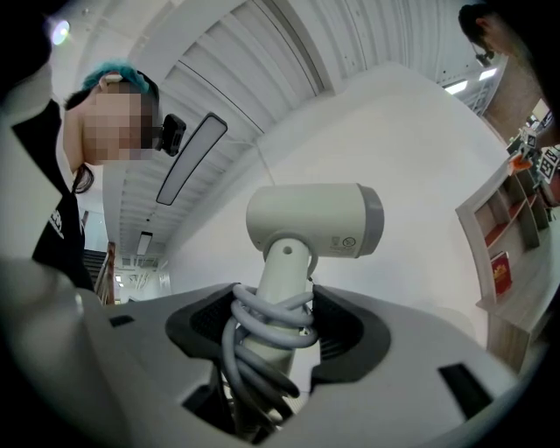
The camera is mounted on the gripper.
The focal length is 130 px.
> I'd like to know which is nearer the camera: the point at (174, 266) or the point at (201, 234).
The point at (201, 234).
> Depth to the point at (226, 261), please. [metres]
1.32 m.
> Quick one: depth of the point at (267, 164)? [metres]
1.24 m.
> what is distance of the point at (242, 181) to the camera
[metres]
1.40 m.
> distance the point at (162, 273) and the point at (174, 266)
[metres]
1.41 m.
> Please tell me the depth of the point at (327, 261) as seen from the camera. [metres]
0.80 m.
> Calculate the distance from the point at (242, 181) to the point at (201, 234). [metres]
1.00 m.
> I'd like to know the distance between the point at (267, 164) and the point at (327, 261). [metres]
1.03 m.
